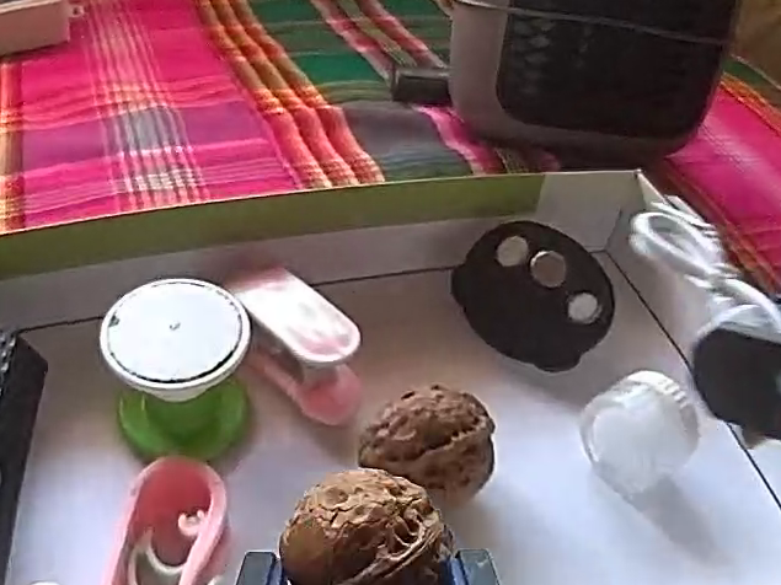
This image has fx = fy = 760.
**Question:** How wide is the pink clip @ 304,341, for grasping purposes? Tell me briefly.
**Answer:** The real width of the pink clip @ 304,341 is roughly 0.026 metres.

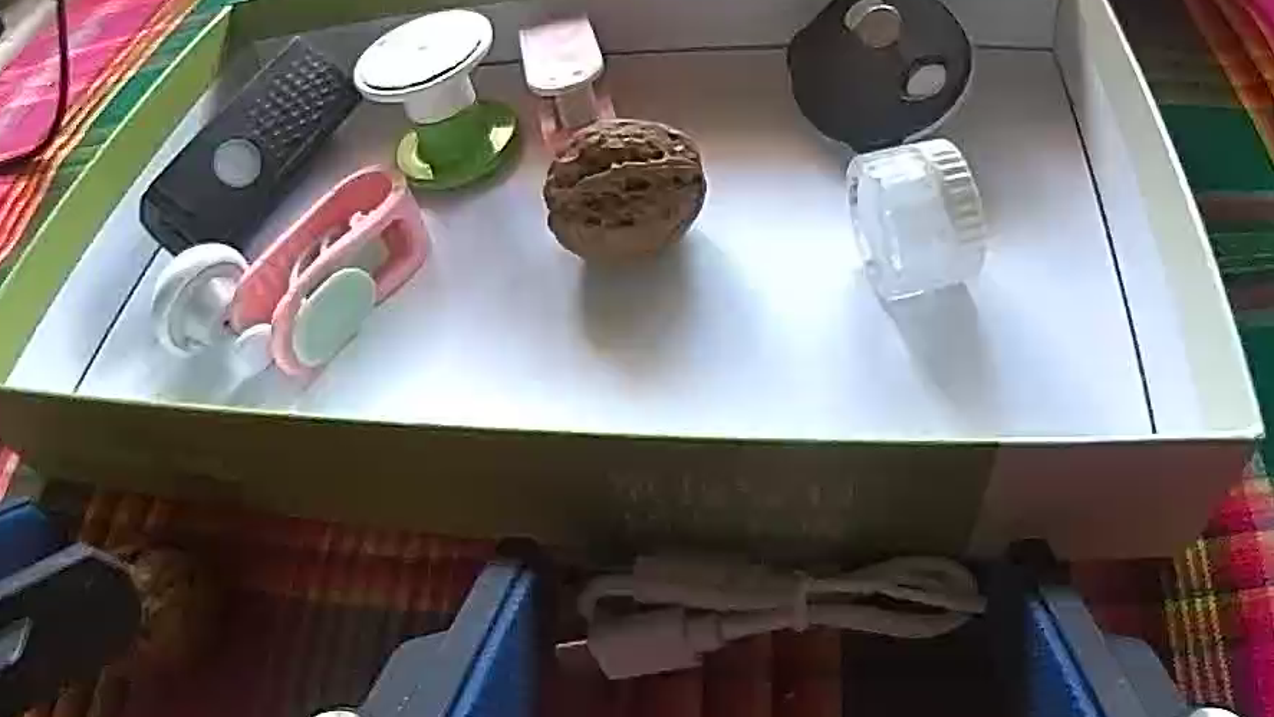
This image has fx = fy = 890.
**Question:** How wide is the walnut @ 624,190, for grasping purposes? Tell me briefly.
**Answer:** The real width of the walnut @ 624,190 is roughly 0.032 metres.

